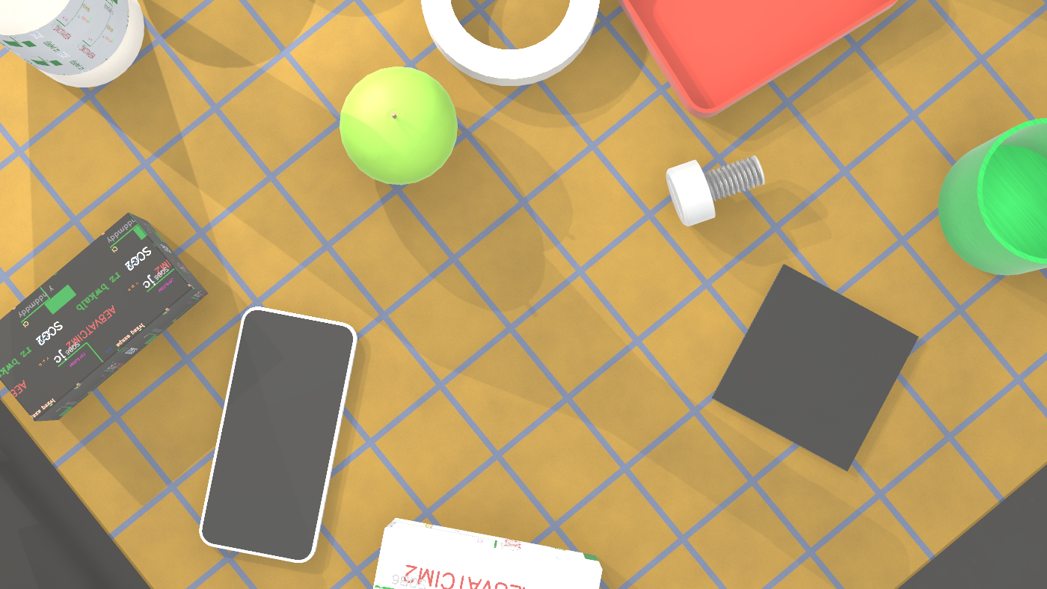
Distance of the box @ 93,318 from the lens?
approx. 965 mm
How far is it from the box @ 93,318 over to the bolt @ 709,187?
approx. 382 mm
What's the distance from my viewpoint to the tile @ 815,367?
approx. 1010 mm
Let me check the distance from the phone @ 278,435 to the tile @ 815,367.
approx. 338 mm
